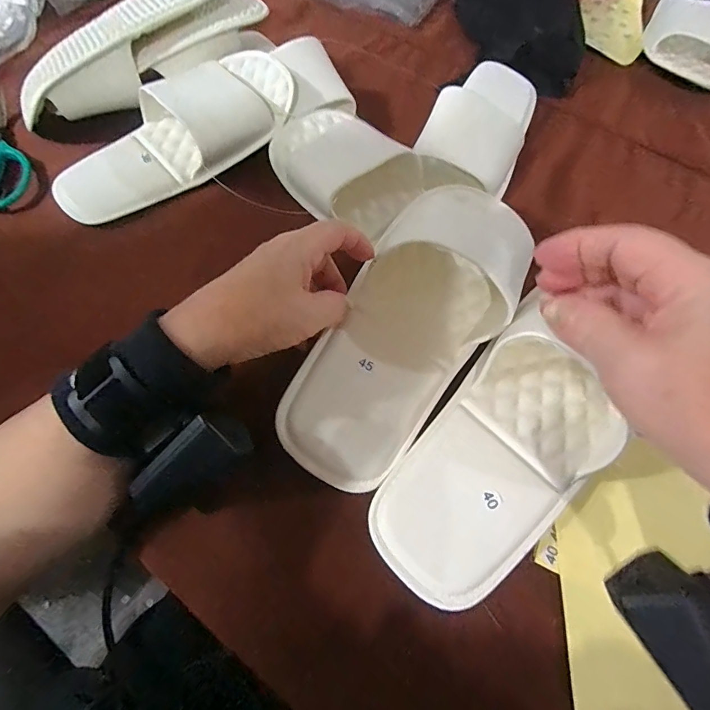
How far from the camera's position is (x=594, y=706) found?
9.12 inches

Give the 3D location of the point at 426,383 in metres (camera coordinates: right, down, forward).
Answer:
(0.051, 0.020, 0.293)

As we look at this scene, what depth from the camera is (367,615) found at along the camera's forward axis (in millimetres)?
248

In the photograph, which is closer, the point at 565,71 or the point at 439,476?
the point at 439,476

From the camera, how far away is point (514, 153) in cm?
41.6

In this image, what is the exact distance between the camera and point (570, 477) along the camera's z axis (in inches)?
10.76

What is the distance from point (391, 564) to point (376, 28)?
0.60 meters

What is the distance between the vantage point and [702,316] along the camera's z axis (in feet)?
0.50

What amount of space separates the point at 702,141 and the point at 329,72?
1.423ft

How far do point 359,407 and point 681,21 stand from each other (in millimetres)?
677

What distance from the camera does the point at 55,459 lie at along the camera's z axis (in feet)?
0.71

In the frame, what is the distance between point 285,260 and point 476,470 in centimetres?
17.8

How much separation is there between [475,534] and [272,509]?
0.411ft

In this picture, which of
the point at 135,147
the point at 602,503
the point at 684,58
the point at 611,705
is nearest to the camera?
the point at 611,705

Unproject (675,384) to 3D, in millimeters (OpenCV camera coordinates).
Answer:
(115, 11, 151)

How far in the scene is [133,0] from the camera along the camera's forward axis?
407 millimetres

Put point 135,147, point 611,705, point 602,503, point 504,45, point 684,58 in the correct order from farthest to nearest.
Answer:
1. point 684,58
2. point 504,45
3. point 135,147
4. point 602,503
5. point 611,705

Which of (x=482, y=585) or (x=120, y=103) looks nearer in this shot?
(x=482, y=585)

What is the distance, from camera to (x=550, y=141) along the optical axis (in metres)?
0.46

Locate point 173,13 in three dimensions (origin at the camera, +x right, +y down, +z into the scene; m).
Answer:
(-0.172, -0.325, 0.390)

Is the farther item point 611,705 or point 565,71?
point 565,71

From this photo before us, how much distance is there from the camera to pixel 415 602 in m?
0.25

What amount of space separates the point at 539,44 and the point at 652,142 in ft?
0.56
